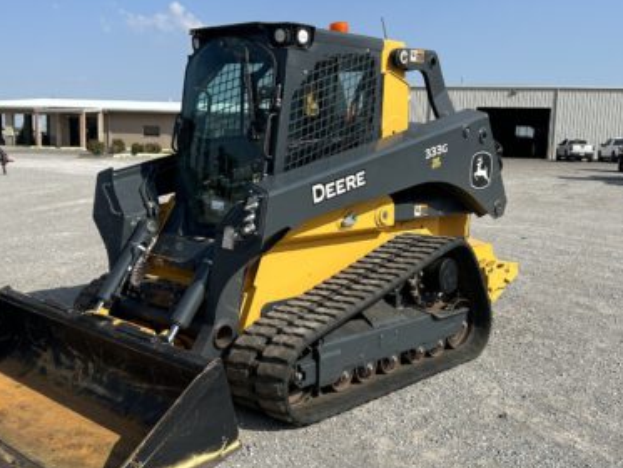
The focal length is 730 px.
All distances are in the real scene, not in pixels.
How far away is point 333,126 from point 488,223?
847 centimetres

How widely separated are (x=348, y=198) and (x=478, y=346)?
5.73ft

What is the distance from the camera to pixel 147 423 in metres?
3.85

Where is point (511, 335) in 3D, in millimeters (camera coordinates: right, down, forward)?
(1664, 840, 6151)

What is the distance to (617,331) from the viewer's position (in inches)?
247

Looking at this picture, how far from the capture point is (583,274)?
27.8 ft

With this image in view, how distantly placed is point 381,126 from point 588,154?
34.4m

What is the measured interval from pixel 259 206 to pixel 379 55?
1699mm

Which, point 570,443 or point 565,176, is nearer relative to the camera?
point 570,443

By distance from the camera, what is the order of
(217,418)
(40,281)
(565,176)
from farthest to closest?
(565,176) → (40,281) → (217,418)

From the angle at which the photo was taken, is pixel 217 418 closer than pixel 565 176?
Yes

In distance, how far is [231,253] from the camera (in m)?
4.11

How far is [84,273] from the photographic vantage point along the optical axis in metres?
7.99

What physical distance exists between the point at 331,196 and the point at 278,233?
47 centimetres

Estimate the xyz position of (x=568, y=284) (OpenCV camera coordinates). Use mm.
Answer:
(2759, 547, 7974)

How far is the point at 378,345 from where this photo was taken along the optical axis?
4570 mm

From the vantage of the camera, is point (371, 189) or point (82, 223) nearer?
point (371, 189)

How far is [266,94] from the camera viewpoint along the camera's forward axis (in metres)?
4.65

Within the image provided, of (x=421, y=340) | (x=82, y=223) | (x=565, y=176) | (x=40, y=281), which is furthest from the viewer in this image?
(x=565, y=176)

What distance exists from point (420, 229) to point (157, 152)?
123 ft

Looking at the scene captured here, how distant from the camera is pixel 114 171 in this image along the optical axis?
208 inches

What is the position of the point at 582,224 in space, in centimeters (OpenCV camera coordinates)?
(459, -16, 1263)

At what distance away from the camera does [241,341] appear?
4.05 meters
